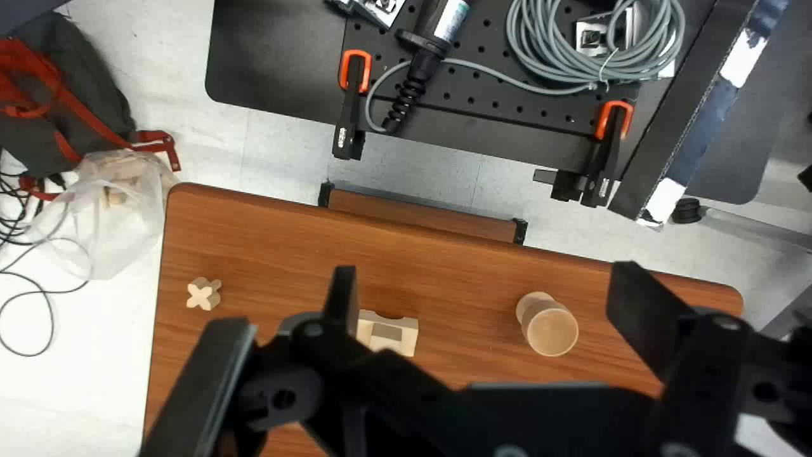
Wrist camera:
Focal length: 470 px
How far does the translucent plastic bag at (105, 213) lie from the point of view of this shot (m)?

It's about 1.086 m away.

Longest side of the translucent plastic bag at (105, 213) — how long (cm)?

Around 35.9 cm long.

